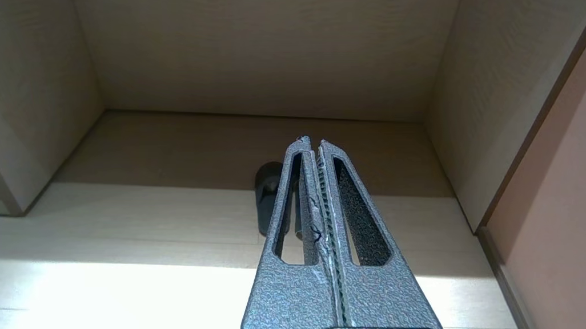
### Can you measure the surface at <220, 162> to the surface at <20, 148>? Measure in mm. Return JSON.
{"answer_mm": 519}

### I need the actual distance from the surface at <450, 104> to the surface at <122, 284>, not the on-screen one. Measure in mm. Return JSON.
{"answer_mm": 1016}

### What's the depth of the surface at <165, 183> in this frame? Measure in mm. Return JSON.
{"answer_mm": 1057}

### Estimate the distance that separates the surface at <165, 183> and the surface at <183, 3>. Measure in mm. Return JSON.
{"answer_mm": 553}

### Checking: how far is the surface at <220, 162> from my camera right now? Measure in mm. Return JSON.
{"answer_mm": 1136}

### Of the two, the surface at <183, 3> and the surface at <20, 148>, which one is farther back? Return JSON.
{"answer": "surface at <183, 3>"}

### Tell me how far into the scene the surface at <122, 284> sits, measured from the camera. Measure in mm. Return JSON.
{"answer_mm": 811}

